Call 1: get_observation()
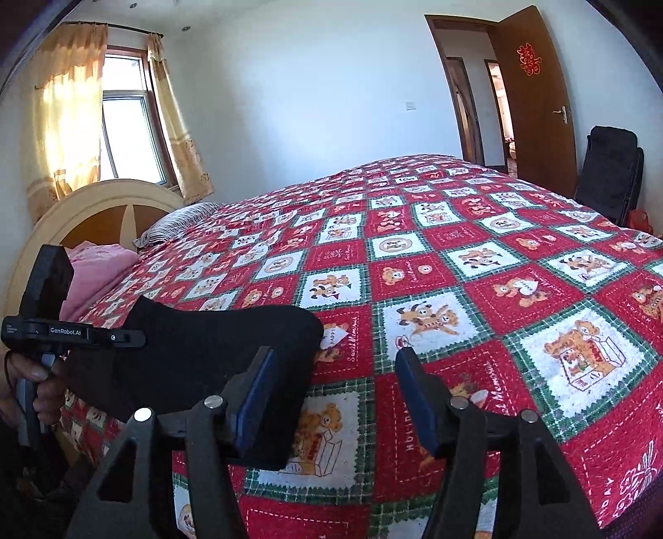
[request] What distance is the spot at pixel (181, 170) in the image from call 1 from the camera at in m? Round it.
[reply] 1.63 meters
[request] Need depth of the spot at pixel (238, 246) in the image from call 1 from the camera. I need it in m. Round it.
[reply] 0.62 meters
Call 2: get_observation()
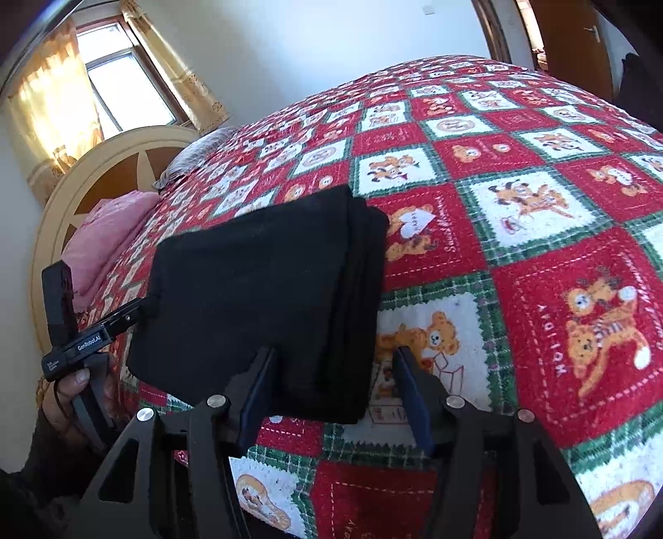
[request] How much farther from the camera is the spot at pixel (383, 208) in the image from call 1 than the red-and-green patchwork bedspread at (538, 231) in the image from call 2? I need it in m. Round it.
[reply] 0.44 meters
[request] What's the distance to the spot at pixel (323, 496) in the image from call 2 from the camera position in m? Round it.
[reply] 0.09 meters
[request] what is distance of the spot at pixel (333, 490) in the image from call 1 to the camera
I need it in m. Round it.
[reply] 0.11 meters
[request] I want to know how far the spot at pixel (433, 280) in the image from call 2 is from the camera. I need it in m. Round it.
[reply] 0.13 meters
